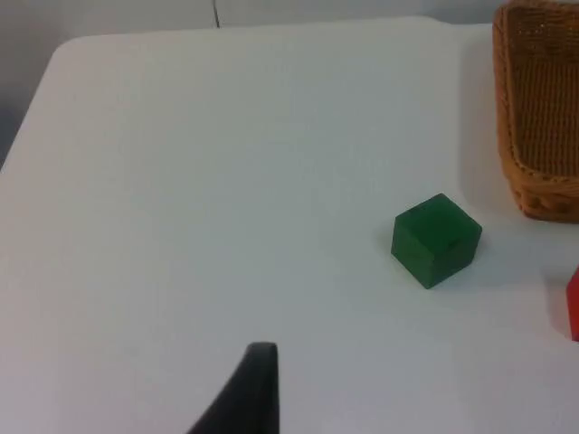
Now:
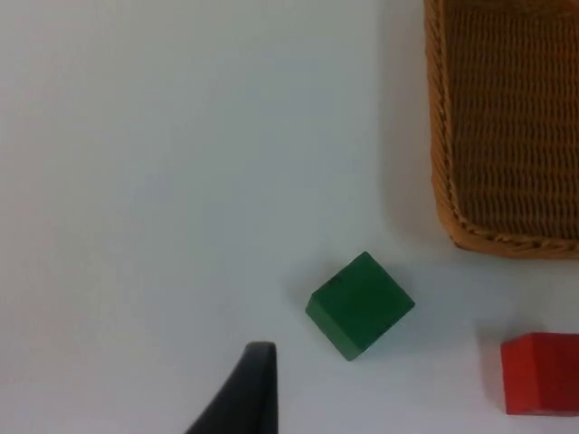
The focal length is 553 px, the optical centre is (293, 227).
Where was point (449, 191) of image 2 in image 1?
[511, 150]
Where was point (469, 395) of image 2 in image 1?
[537, 324]
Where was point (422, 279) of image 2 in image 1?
[493, 238]
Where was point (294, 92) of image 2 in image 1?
[389, 114]
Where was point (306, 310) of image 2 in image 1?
[391, 251]
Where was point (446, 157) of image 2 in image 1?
[509, 130]
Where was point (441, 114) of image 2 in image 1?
[506, 104]
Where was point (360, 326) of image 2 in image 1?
[434, 238]
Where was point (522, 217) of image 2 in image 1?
out of view
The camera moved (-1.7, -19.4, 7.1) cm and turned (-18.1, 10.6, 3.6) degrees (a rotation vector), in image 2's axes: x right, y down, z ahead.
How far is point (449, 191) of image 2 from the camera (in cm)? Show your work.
In image 1: (511, 150)
Lens distortion: small
Without the rotation = (511, 150) rotated by (18.1, -10.6, -3.6) degrees = (404, -45)
Shift in y = -45 - 191 = -236 px
Pixels from centre = -45 - 227 = -272 px
Depth = (focal length * move down - pixels from centre * move ahead) / shift = (553 * (-19.4) - (-272) * 7.1) / (-236) = (-10728.2 - (-1931.2)) / (-236) = -8797 / (-236) = 37.3 cm
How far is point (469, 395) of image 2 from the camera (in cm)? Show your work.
In image 1: (537, 324)
Lens distortion: small
Without the rotation = (537, 324) rotated by (18.1, -10.6, -3.6) degrees = (422, 135)
Shift in y = 135 - 395 = -260 px
Pixels from centre = 135 - 227 = -92 px
Depth = (focal length * move down - pixels from centre * move ahead) / shift = (553 * (-19.4) - (-92) * 7.1) / (-260) = (-10728.2 - (-653.2)) / (-260) = -10075 / (-260) = 38.8 cm
